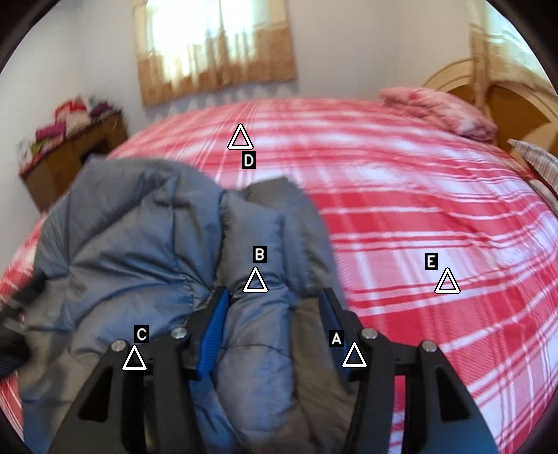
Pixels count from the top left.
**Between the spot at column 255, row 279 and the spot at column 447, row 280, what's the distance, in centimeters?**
17.6

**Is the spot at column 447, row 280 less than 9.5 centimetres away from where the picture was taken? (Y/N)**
N

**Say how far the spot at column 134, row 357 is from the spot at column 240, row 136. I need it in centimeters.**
50.5

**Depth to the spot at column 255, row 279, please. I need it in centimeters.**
11.6

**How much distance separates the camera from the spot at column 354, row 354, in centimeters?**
6.7

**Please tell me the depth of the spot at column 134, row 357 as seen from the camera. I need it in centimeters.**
6.1

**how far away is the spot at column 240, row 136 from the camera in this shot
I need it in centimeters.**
47.3

